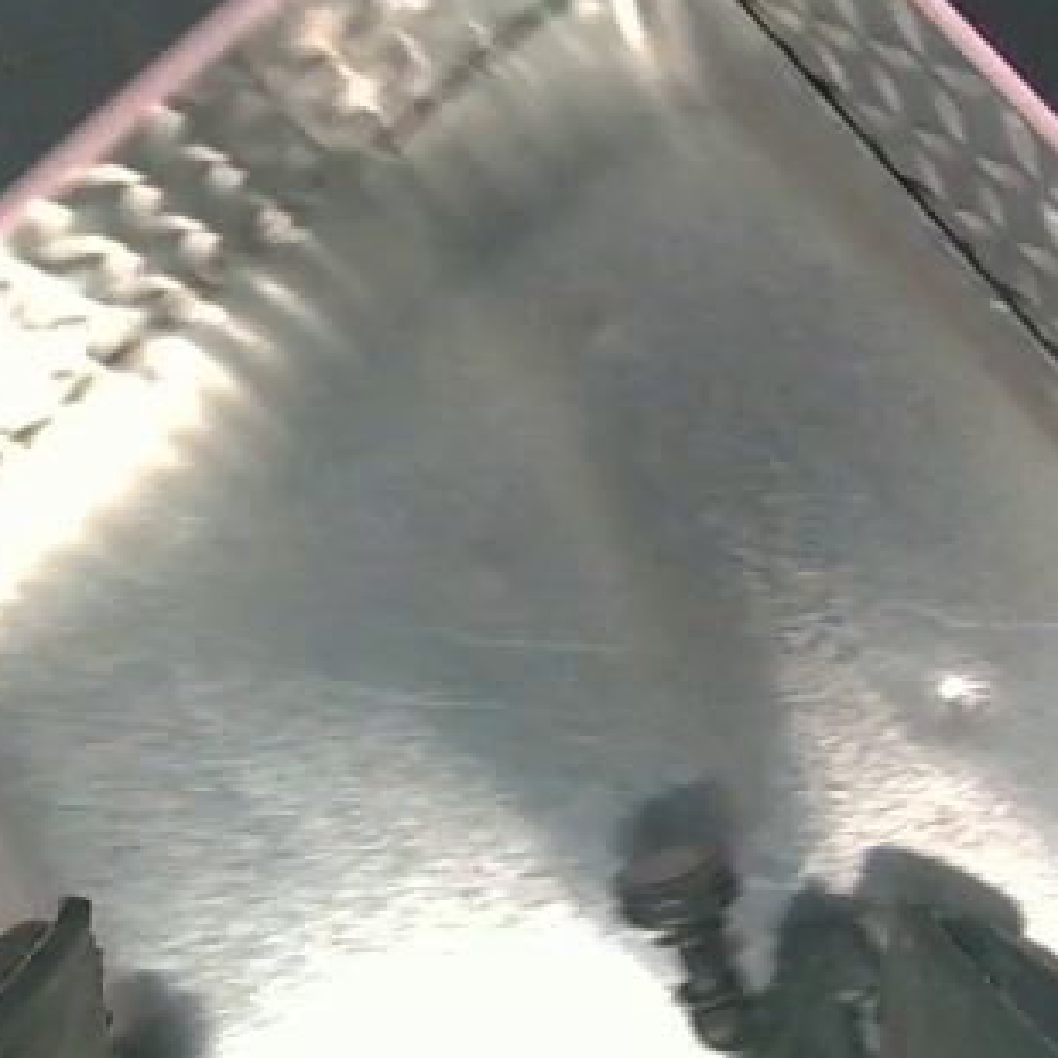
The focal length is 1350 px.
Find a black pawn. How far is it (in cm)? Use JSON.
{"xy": [679, 891], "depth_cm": 16.2}
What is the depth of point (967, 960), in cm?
8.6
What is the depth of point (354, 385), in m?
0.18
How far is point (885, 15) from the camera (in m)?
0.14
